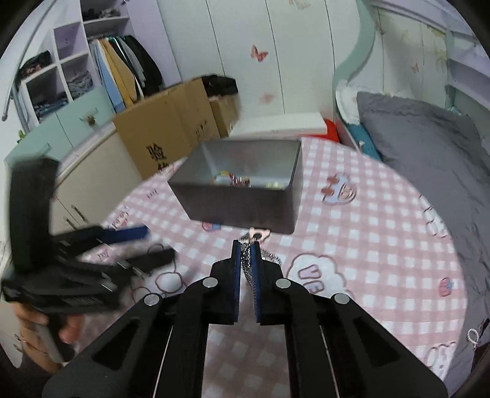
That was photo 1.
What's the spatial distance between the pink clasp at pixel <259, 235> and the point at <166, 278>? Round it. About 12 cm.
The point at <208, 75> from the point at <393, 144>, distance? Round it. About 106 cm.
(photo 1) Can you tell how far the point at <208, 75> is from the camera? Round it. About 96 cm.
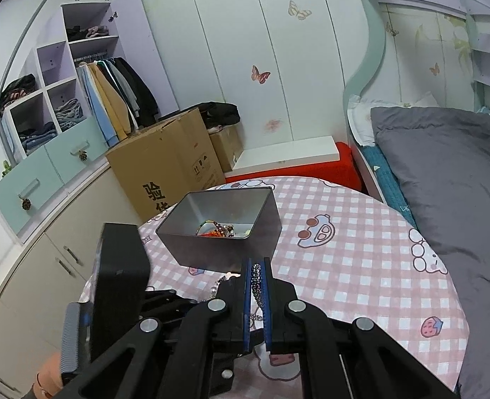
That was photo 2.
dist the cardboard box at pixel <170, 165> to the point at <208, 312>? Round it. About 89 cm.
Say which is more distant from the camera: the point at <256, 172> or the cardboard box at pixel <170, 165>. The point at <256, 172>.
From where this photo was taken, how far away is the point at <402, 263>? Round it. About 19 cm.
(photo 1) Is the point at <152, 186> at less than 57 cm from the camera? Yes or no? Yes.
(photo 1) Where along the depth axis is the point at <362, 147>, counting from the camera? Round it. About 76 cm.
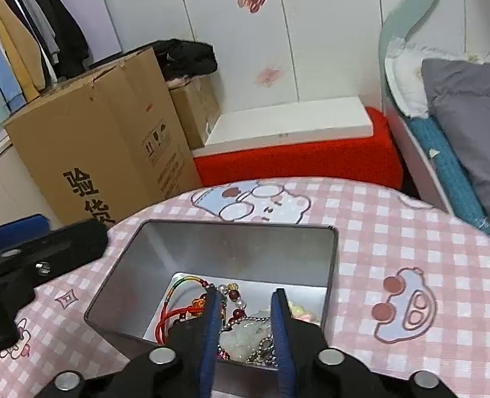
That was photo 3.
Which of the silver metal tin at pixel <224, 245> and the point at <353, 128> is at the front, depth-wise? The silver metal tin at pixel <224, 245>.
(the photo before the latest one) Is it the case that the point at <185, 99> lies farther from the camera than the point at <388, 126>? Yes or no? Yes.
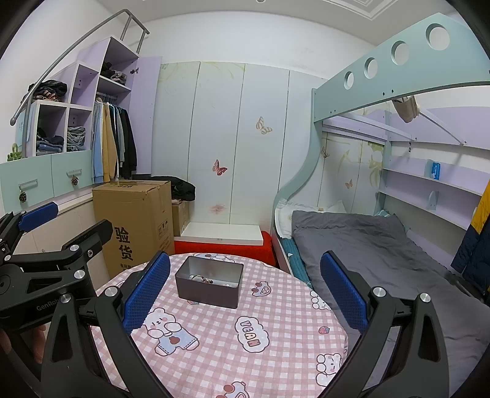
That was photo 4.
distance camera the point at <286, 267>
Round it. About 112 cm.
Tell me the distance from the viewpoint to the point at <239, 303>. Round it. About 39 cm.
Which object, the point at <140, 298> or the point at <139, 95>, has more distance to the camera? The point at <139, 95>.
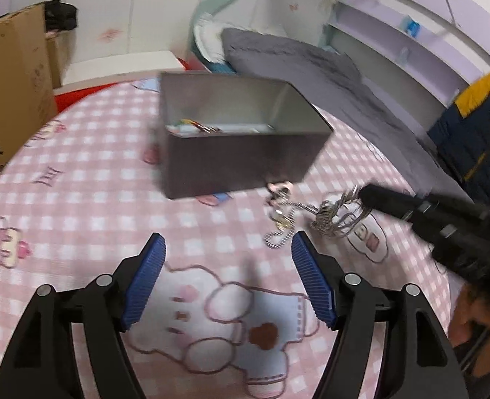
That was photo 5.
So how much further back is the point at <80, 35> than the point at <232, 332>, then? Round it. About 58 cm.
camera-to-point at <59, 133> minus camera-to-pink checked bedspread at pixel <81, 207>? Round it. About 3 cm.
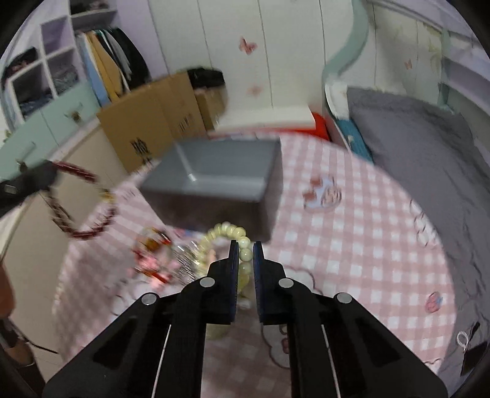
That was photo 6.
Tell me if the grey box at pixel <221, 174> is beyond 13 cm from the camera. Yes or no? Yes.
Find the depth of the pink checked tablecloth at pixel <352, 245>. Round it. About 17 cm.
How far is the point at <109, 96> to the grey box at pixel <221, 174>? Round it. About 108 cm.
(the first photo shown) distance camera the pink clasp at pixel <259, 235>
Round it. About 21 cm.
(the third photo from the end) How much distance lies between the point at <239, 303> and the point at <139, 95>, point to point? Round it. About 172 cm.
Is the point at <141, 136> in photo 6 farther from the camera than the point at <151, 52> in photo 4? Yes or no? No.
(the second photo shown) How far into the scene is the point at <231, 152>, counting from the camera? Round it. About 132 cm.
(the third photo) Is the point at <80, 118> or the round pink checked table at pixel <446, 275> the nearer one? The round pink checked table at pixel <446, 275>.
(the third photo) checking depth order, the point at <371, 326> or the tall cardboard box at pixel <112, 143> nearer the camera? The point at <371, 326>.
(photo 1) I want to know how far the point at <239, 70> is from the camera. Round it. About 112 cm.
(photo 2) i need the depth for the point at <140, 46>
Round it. About 112 cm.
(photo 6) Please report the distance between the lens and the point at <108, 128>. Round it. About 75 cm.
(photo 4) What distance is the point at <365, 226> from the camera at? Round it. About 127 cm.
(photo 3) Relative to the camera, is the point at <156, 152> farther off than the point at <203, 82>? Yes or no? No.
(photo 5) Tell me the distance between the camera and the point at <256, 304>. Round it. About 15 cm.
